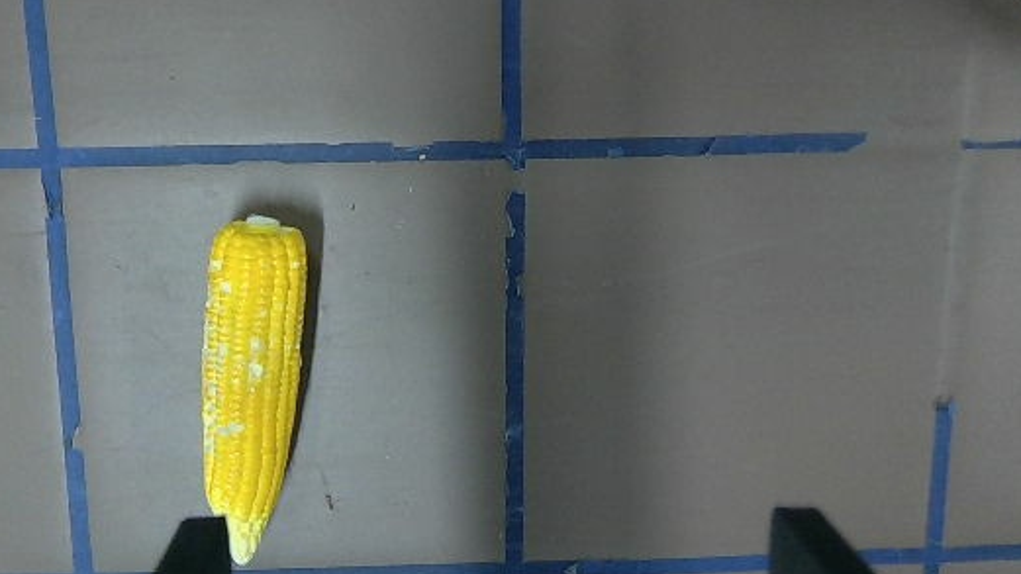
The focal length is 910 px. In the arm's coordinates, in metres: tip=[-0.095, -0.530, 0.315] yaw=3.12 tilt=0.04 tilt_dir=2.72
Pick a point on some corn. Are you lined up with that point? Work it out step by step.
Corn: at (257, 265)
Going straight down, the gripper lands at: (430, 243)
Offset right in the picture ≈ -0.084 m
Offset up in the picture ≈ -0.002 m
Picture right, in the arm's axes = (cos(yaw), sin(yaw)) = (cos(3.12), sin(3.12)) = (-1.000, 0.022)
Picture up, in the arm's axes = (-sin(yaw), cos(yaw)) = (-0.022, -1.000)
Move = offset right * picture right + offset up * picture up = -0.084 * (-1.000, 0.022) + (-0.002) * (-0.022, -1.000) = (0.084, 0.000) m
New position = tip + move = (-0.095, -0.530) + (0.084, 0.000) = (-0.011, -0.530) m
Length of the move = sqrt(0.084^2 + 0.000^2) = 0.084 m
Lined up (within 0.02 m)? 0.084 >= 0.02, so no
